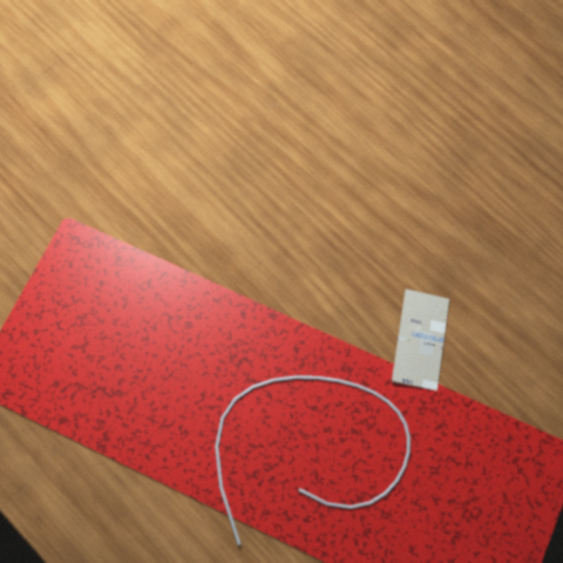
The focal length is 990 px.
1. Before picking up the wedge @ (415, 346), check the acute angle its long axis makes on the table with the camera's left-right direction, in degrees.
80
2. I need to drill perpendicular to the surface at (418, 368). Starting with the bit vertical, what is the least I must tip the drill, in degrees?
8
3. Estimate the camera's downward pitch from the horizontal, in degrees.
72
